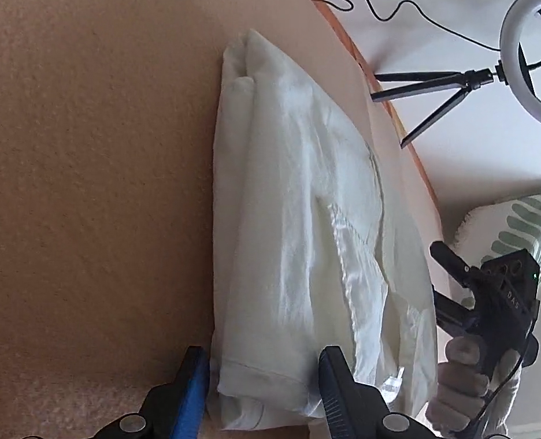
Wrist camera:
Let me know the depth of the surface at 169,293. -> 11.5 centimeters.
Does the surface at 494,396 appear closer to the camera than the surface at 226,100 in this picture? Answer yes or no. -> No.
Would you say the surface at 526,90 or the surface at 204,275 is farther from the camera? -> The surface at 526,90.
15 centimeters — is the surface at 432,301 closer than that to the camera? Answer yes or no. -> No.
what depth is the surface at 430,78 at -> 49.1 centimeters.
The surface at 169,293 from the surface at 204,275, distance? -> 1.9 centimeters.
I want to know how far the surface at 526,90 is from the surface at 430,78. -> 15.5 centimeters.
